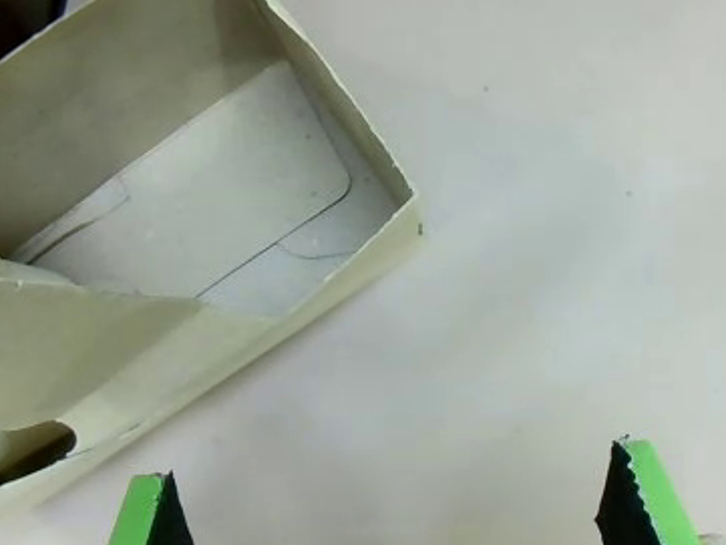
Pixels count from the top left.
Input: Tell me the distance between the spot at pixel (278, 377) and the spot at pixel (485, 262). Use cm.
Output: Approximately 8 cm
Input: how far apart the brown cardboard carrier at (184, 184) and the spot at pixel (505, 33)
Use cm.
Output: Approximately 12 cm
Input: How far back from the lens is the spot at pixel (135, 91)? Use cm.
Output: Approximately 22 cm
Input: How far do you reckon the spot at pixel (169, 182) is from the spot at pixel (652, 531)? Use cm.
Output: Approximately 20 cm
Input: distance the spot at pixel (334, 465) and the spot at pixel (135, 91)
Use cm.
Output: Approximately 14 cm
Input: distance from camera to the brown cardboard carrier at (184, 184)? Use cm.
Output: Approximately 25 cm
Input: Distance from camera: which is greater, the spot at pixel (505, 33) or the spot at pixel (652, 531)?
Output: The spot at pixel (505, 33)
